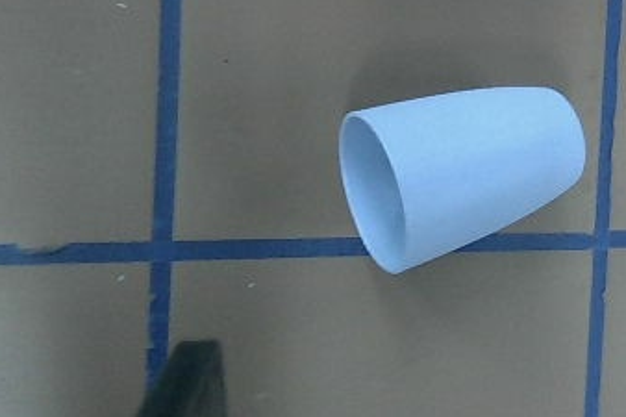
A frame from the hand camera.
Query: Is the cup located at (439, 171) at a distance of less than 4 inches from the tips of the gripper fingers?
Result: No
